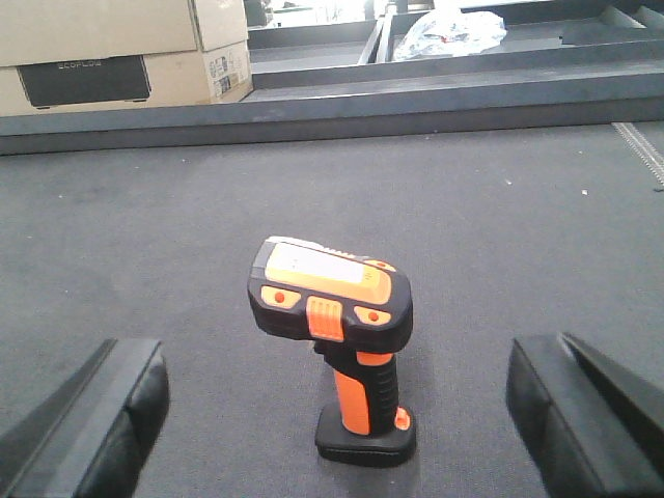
What's the camera depth reading for the surface at <170, 251>, in centimeters?
67.2
The surface at <296, 332> is how far from the camera, in centimeters?
31.2
how far away is the surface at <556, 35> from the camera in this shot
Give it in centimeters.
145.1
How far is the surface at <651, 29> from me, looking through this camera, in centimeters?
133.1
Quick one: depth of the surface at <486, 109>, in centimeters?
83.5
If I drew a straight line from the surface at <296, 332> to the surface at <556, 35>, how long would it be, in centimeters?
144.7
Which is the more distant of the surface at <596, 392> and the surface at <605, 265>?
surface at <605, 265>
Based on this photo, what's the distance between the surface at <170, 251> and the surface at <596, 392>, in centimeters?
63.6
